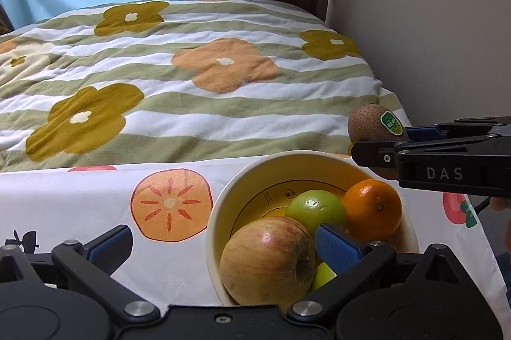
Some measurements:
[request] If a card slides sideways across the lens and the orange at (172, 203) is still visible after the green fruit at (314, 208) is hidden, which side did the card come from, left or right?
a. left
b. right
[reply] b
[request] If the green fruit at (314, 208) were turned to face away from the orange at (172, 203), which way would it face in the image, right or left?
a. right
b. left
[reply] a
